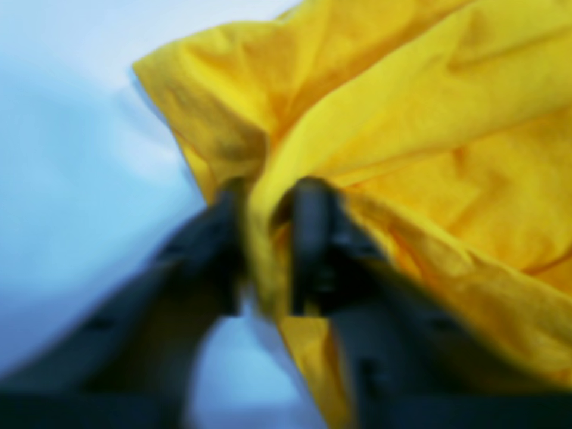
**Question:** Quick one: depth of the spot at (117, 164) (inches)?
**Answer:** approx. 5.6 in

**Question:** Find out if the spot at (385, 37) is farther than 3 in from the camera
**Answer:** yes

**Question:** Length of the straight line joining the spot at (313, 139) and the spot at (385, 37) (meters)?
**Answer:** approx. 0.043 m

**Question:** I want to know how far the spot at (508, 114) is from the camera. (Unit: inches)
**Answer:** approx. 4.3 in

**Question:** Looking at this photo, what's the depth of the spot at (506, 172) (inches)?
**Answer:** approx. 4.5 in

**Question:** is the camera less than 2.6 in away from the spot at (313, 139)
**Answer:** no

